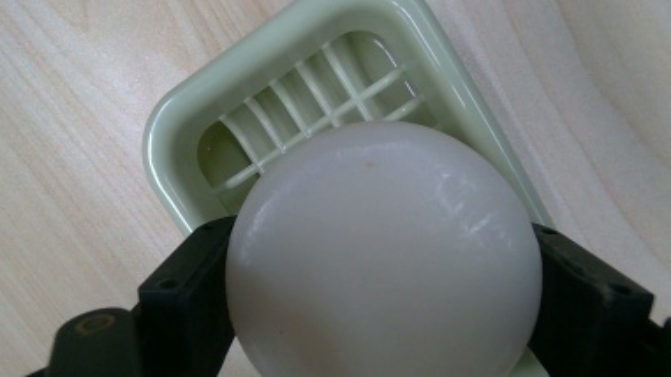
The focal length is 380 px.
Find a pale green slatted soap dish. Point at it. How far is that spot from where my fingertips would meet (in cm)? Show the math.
Where the fingertips would meet: at (364, 233), depth ~ 11.2 cm
Pale green slatted soap dish: at (346, 62), depth ~ 10.9 cm
Forward = object depth - fingertip depth = 10.9 - 11.2 = -0.3 cm
Right of the fingertips ~ -0.5 cm
Down from the fingertips ~ -4.9 cm
Total distance = sqrt(forward**2 + right**2 + down**2) = sqrt((-0.3)**2 + (-0.5)**2 + (-4.9)**2) = 4.9 cm
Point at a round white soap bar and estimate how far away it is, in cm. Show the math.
Position in the image: (384, 268)
Opposite edges: (228, 273), (539, 273)
Size in pixels = 539 - 228 = 311 px
True size ~ 6.2 cm
Distance = focal length * true size / size in pixels = 380 * 6.2 / 311 = 7.6 cm
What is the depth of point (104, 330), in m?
0.062
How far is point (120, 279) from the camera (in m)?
0.143
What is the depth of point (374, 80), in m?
0.118
